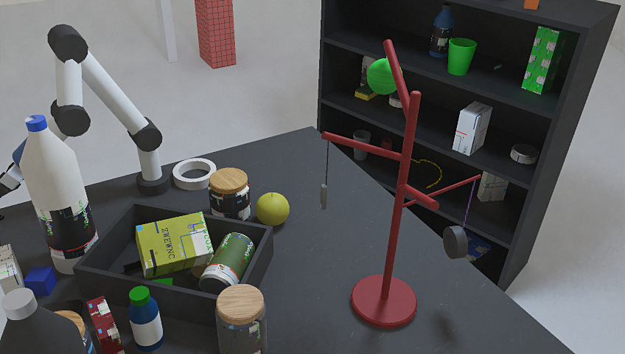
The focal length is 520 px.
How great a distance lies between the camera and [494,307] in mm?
953

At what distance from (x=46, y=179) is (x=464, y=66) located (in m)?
1.28

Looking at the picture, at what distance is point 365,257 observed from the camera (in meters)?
1.05

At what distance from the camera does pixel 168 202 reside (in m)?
1.18

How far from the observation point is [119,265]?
1.01 meters

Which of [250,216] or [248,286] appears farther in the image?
[250,216]

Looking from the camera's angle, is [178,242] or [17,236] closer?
[178,242]

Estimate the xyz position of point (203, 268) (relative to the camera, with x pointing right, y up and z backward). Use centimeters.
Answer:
(-20.4, -17.1, -96.9)

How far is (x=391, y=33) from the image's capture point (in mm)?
1994

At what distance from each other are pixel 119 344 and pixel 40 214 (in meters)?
0.28

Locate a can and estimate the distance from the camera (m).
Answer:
[227, 264], 0.930 m

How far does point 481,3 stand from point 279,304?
3.482 ft

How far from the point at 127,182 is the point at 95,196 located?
0.08 meters

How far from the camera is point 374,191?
1236mm

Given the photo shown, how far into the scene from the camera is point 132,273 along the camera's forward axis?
0.99 metres

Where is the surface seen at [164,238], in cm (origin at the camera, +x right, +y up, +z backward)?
(-25.6, -10.7, -90.3)

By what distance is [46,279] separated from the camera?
0.93 metres

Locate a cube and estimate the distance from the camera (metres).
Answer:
[40, 280], 0.926 metres

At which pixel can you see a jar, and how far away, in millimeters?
[241, 320], 761 millimeters

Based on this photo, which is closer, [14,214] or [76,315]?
[76,315]
